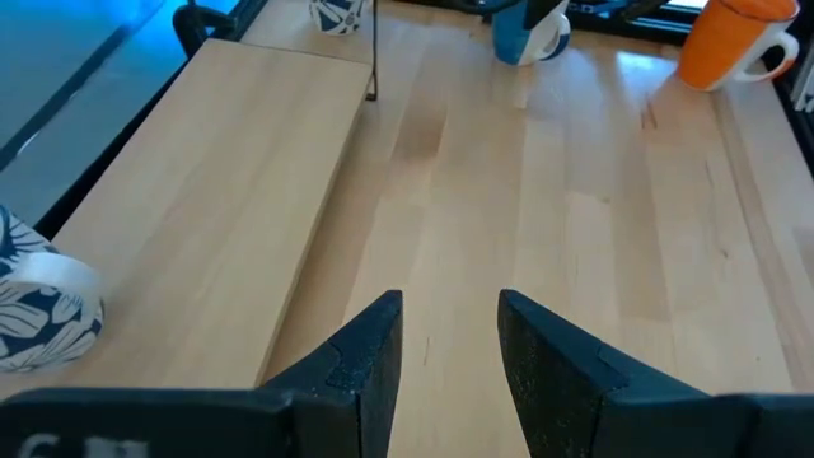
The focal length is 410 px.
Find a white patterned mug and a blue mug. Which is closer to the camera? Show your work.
White patterned mug: pixel (37, 305), depth ~ 22.6 cm
Blue mug: pixel (528, 31), depth ~ 49.4 cm
Depths: 22.6 < 49.4
Closer to the camera: white patterned mug
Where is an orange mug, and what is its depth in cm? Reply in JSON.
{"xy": [735, 46], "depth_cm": 47.9}
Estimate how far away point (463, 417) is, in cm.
31.3
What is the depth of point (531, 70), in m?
0.542
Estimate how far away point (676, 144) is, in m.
0.483
